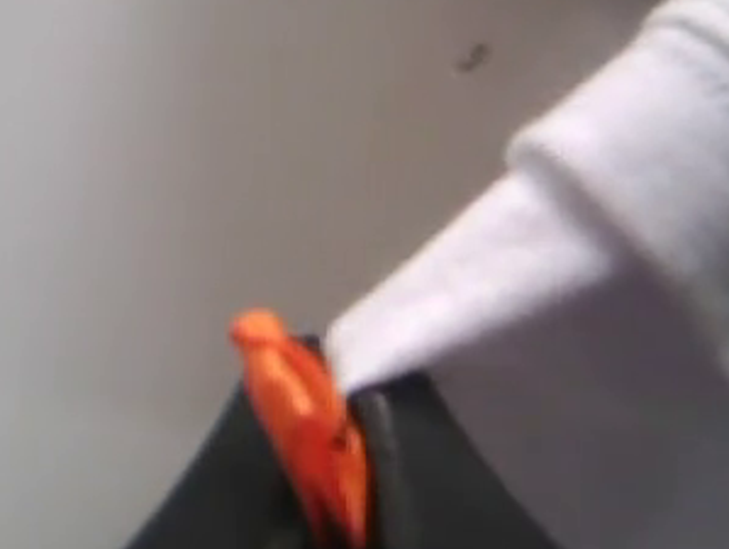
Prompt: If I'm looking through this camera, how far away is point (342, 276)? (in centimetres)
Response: 60.9cm

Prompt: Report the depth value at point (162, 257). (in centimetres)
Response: 55.6cm

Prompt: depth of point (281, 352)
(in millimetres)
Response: 104mm

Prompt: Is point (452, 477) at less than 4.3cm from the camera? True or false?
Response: False

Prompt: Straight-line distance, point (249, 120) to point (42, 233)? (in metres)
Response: 0.105m

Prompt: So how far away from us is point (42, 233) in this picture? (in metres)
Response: 0.522m

